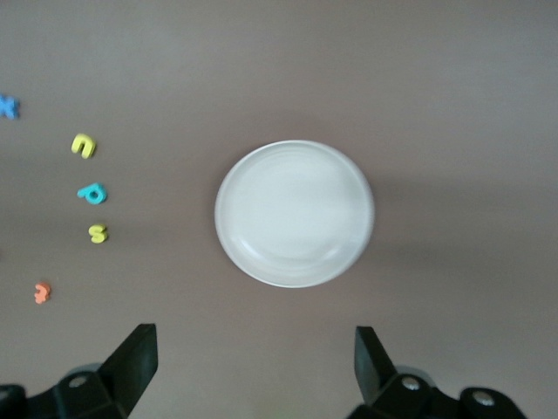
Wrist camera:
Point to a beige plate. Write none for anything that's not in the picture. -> (x=295, y=214)
